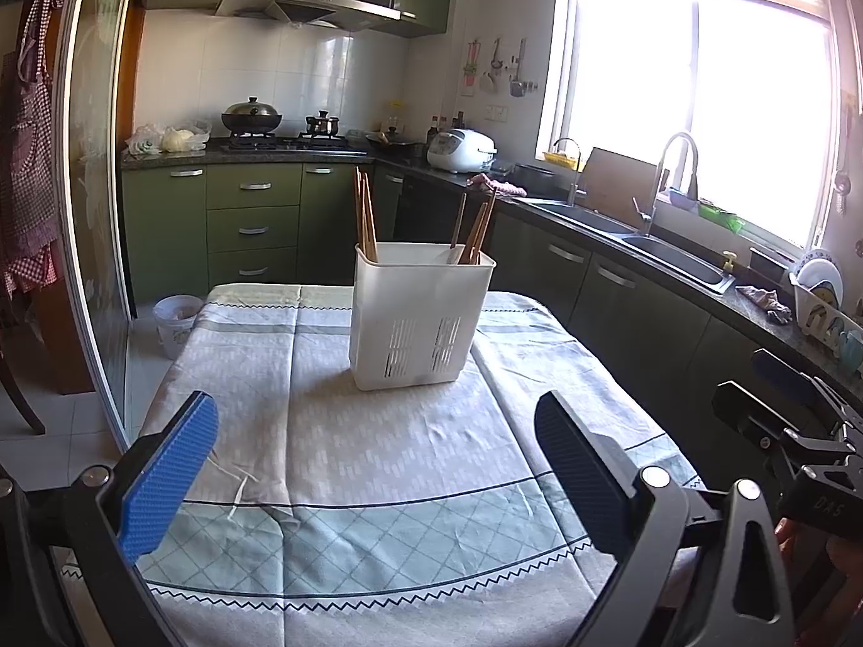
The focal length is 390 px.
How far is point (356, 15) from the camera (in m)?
1.70
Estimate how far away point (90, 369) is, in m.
0.79
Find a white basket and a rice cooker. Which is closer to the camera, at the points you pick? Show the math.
White basket: pixel (418, 304), depth ≈ 38.8 cm
Rice cooker: pixel (457, 151), depth ≈ 165.0 cm
Comparison: 38.8 < 165.0
Closer to the camera: white basket
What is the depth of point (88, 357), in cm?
78.0
